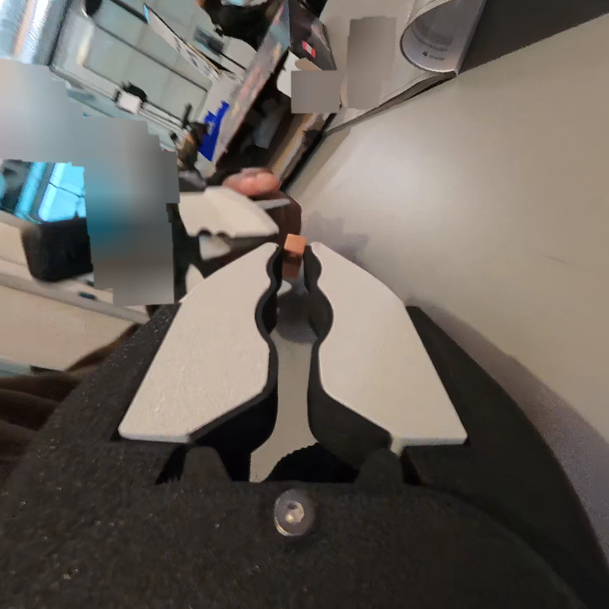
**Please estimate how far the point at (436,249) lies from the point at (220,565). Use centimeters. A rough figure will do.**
19 cm

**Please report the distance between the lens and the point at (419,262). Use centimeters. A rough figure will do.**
21 cm

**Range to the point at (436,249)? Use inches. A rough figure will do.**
8 in

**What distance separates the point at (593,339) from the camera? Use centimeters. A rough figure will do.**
13 cm

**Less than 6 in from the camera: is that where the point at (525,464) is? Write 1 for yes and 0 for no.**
1

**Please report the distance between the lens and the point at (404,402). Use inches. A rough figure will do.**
3 in

